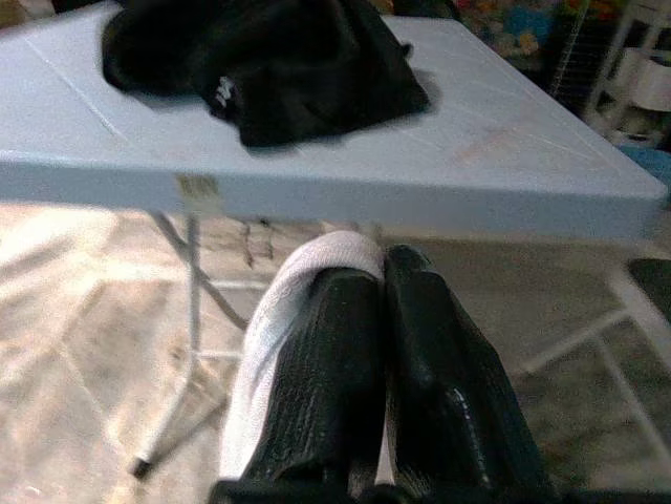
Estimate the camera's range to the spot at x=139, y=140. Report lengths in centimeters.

38 cm.

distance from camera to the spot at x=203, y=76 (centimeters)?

44 cm.

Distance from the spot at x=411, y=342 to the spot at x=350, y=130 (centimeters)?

38 cm.

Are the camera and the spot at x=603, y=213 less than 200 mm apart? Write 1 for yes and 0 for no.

0

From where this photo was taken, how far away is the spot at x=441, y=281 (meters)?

0.08 m.

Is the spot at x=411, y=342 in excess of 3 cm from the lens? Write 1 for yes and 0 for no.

1

